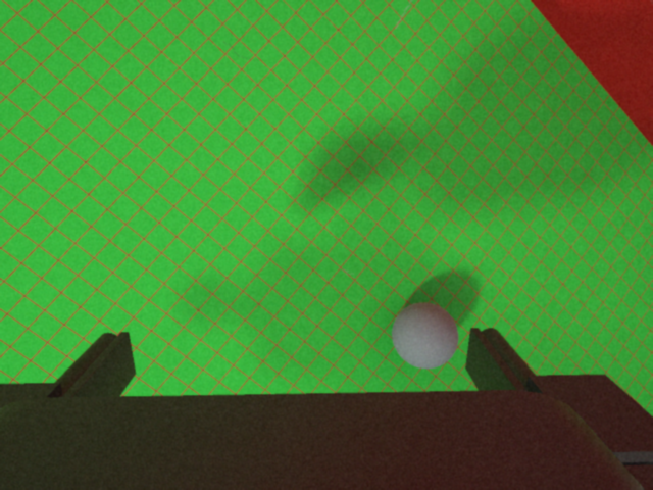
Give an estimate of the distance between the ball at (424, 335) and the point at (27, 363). 15.7 cm
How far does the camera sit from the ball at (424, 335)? 16.3 cm
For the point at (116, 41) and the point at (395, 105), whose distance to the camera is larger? the point at (395, 105)
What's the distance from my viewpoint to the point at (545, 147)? 20.6 cm
